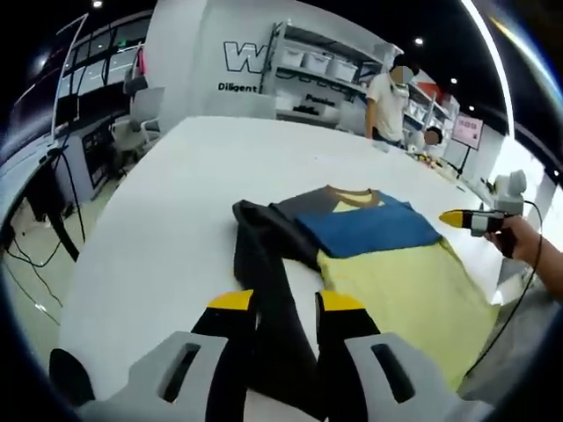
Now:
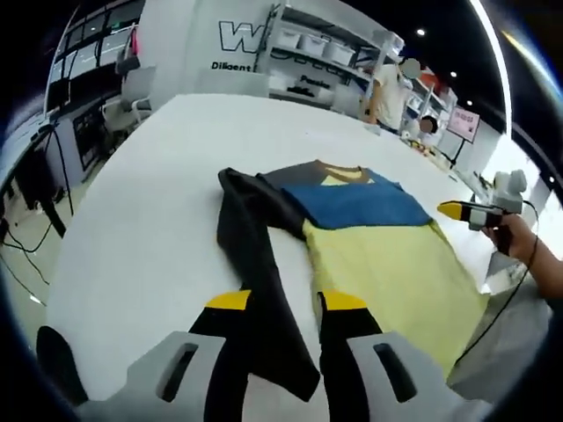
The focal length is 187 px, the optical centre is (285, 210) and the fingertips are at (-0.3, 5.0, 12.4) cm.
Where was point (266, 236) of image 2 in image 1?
[281, 268]
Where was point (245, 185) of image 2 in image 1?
[259, 217]
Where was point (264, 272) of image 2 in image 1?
[280, 304]
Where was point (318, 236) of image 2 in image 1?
[332, 266]
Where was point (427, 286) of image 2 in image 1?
[436, 304]
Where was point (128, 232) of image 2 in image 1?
[143, 263]
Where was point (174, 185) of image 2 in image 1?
[188, 216]
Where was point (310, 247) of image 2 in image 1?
[325, 278]
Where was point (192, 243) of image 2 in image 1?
[208, 275]
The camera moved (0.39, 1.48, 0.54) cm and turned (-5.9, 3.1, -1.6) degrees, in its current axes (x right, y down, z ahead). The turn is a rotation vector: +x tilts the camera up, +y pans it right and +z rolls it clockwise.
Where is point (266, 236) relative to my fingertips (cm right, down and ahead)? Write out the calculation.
Match in image 1: (281, 268)
Lens distortion: too large to triangulate
Estimated depth ≈ 18.8 cm
Right of the camera = (x − centre x) × depth / focal length = (266 − 285) × 18.8 / 187 = -1.9 cm
Down from the camera = (y − centre y) × depth / focal length = (236 − 210) × 18.8 / 187 = 2.6 cm
Offset = (right, down, depth) − fingertips = (-1.9, 2.6, 18.8) − (-0.3, 5.0, 12.4) = (-1.6, -2.4, 6.4) cm
Between the fingers? no
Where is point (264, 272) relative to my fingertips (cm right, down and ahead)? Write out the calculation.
Match in image 1: (280, 304)
Lens distortion: too large to triangulate
Estimated depth ≈ 13.7 cm
Right of the camera ≈ -1.6 cm
Down from the camera ≈ 4.8 cm
Offset = (right, down, depth) − fingertips = (-1.6, 4.8, 13.7) − (-0.3, 5.0, 12.4) = (-1.3, -0.2, 1.3) cm
Between the fingers? maybe
